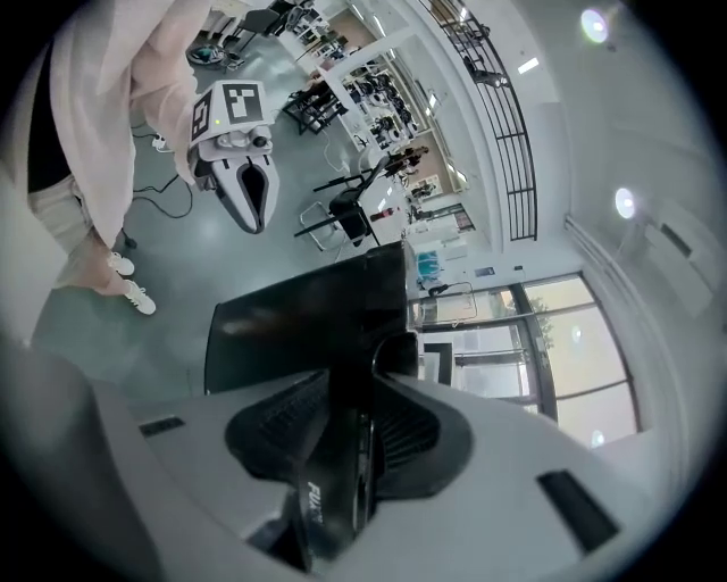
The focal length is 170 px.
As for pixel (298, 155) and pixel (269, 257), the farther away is pixel (298, 155).
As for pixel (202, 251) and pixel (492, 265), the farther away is pixel (492, 265).
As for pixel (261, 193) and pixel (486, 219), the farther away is pixel (486, 219).
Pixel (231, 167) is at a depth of 0.15 m.
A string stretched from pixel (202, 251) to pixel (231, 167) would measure 1.18 m.
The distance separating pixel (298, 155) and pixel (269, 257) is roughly 1.46 m.
